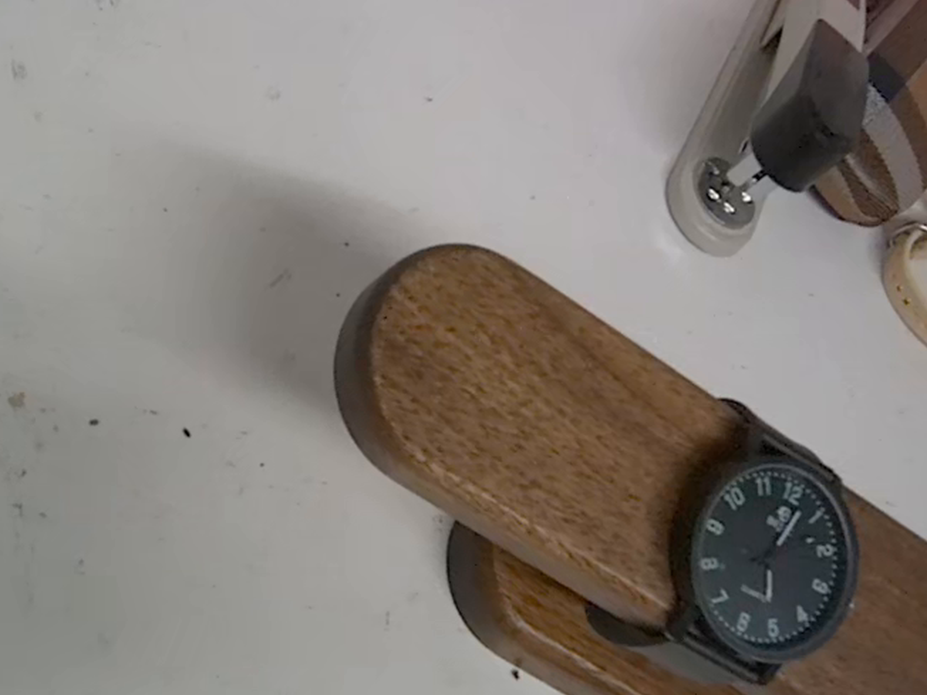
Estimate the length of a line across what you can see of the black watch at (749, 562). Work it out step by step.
Physical span ≈ 5.2 cm
Edges: (676, 672), (818, 460)
Span in pixels = √((818 - 676)² + (672 - 460)²) = 255 px
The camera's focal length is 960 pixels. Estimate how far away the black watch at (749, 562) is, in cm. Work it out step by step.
Distance from the camera = focal length · physical span / span in pixels = 960 · 5.2 / 255 = 19.6 cm
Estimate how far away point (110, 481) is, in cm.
24.2
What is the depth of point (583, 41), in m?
0.373
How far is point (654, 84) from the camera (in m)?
0.381
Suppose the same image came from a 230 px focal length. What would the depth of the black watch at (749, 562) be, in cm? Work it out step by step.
Distance from the camera = focal length · physical span / span in pixels = 230 · 5.2 / 255 = 4.7 cm
